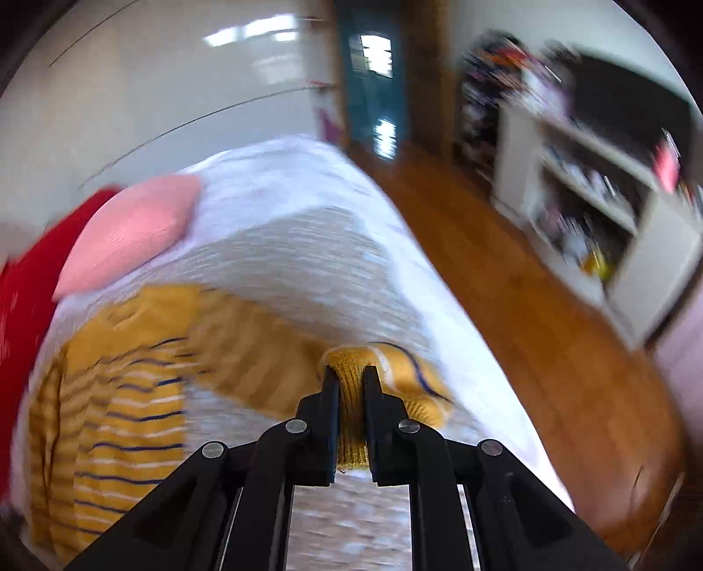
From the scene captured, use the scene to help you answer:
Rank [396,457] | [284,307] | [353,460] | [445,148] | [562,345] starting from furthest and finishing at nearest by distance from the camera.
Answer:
[445,148], [562,345], [284,307], [353,460], [396,457]

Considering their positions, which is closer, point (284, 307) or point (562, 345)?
point (284, 307)

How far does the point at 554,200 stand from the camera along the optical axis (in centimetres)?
105.0

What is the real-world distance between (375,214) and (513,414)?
415 millimetres

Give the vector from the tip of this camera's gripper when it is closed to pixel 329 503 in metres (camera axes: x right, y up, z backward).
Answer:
(-0.016, -0.126, -0.047)

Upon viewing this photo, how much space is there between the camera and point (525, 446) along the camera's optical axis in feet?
0.67

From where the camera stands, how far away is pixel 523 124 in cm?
89.4

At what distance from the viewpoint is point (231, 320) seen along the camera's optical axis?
0.32 metres

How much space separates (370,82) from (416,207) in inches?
77.33

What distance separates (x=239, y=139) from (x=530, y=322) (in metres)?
2.17

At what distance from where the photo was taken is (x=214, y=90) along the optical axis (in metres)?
1.31

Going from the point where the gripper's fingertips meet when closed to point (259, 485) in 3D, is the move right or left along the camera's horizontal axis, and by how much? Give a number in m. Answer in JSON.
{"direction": "left", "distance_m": 0.022}

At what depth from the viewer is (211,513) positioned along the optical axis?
0.137 feet

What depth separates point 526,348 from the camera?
861 millimetres

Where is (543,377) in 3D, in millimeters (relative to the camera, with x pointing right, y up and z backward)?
(716, -273, -774)

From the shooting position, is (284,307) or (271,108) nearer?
(284,307)

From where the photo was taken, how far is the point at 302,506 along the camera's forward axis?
17.5 cm

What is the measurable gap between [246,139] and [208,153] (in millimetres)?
317

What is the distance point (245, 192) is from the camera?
628 mm

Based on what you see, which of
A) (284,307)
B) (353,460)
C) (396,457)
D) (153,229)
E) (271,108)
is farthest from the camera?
(271,108)

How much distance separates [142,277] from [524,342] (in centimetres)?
120.2

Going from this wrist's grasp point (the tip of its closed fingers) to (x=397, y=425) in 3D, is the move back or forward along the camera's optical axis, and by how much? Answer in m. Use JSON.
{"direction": "back", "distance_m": 0.053}

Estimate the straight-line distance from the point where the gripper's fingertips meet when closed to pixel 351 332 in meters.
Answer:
0.16

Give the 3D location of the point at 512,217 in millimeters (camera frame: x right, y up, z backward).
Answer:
(937, 483, -1276)

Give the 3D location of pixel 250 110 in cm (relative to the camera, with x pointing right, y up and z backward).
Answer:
(-71.4, 141.6, -153.0)

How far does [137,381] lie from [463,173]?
231.6 cm

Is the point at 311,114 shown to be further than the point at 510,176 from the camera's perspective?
Yes
